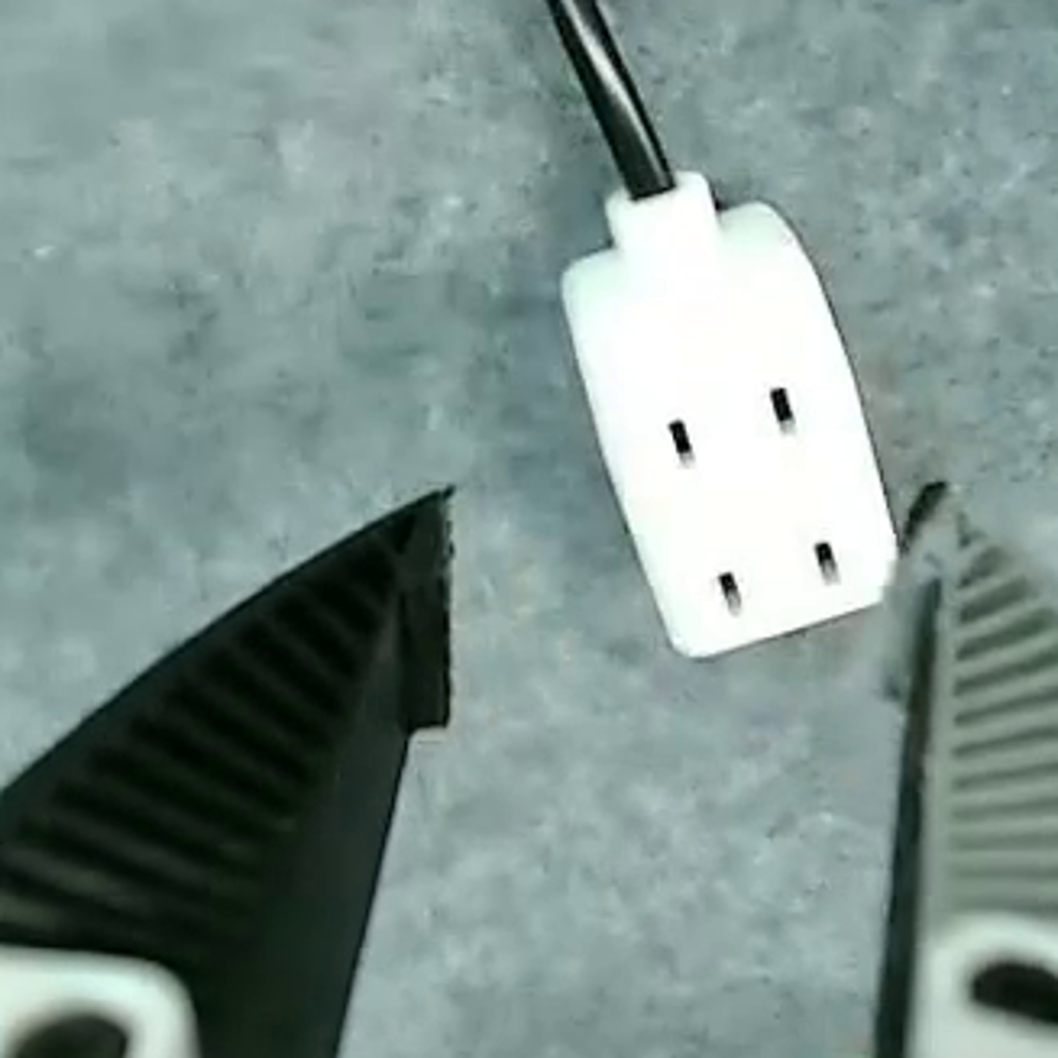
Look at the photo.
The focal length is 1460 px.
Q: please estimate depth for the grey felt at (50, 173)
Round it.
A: I'd say 0.17 m.
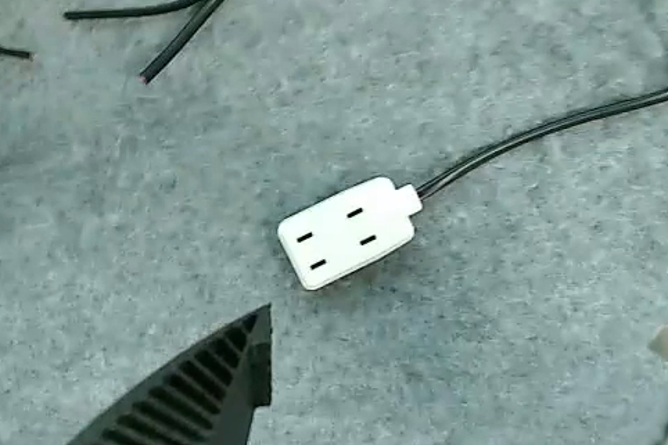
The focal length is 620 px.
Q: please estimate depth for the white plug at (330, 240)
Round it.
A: I'd say 0.25 m.
